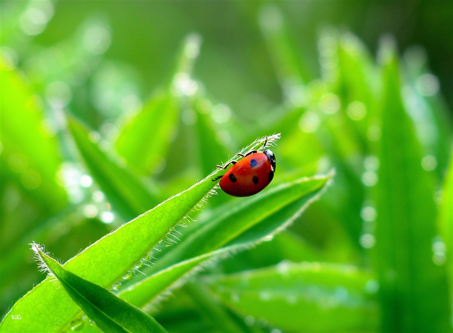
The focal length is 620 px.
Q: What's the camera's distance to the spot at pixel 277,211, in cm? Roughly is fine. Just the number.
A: 7
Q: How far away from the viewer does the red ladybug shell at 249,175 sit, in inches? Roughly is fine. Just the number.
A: 3
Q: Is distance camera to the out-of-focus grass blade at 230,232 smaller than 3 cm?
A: No.
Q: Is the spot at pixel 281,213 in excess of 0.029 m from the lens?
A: Yes.
